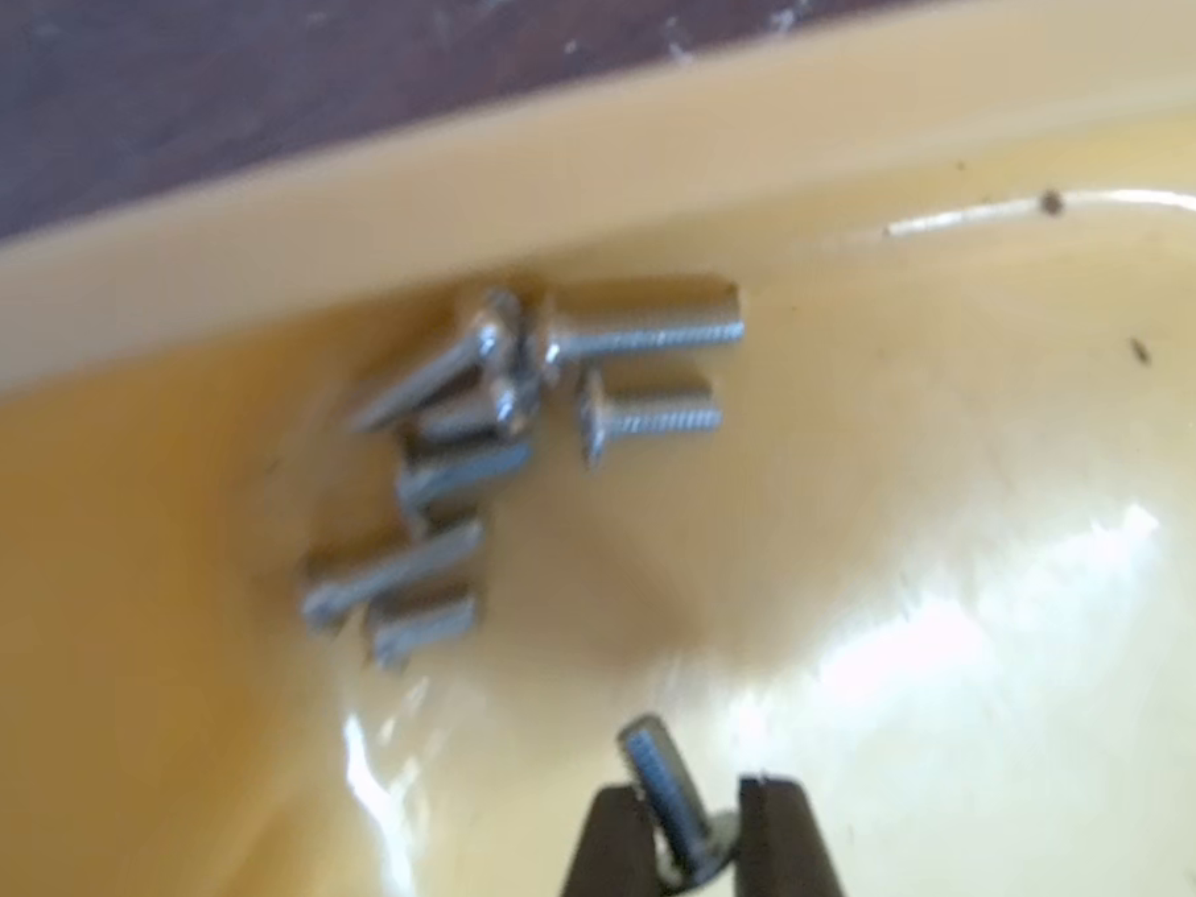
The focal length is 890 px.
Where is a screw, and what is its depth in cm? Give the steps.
Position in the image: (353, 582)
Endpoints: (300, 605), (480, 548)
Apparent span = sqrt((480 - 300)**2 + (605 - 548)**2) = 189 px
Actual span ~ 2.3 cm
Depth = focal length * actual span / apparent span = 890 * 2.3 / 189 = 10.8 cm
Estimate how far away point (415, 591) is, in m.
0.112
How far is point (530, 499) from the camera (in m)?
0.110
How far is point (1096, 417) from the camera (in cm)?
10.5
